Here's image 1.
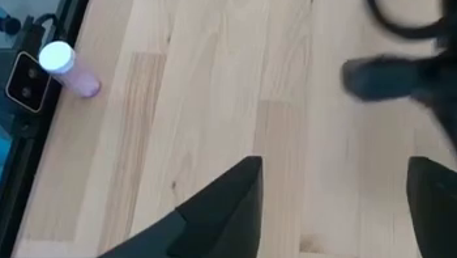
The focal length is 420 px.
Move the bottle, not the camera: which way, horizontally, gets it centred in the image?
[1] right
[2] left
[1] right
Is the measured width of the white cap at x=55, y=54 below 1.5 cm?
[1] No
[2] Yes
[1] No
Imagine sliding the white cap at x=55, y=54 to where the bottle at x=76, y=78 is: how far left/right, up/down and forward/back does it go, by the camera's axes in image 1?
Right 0.7 cm, down 1.8 cm and forward 2.0 cm
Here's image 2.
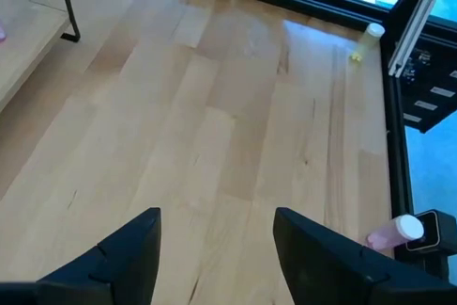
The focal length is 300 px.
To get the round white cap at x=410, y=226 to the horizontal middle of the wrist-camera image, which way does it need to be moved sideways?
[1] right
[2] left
[2] left
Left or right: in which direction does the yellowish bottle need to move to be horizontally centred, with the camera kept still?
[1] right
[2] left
[2] left
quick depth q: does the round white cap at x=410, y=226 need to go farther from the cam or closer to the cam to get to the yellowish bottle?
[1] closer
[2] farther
[2] farther
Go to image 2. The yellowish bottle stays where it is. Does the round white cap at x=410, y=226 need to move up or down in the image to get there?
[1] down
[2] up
[2] up
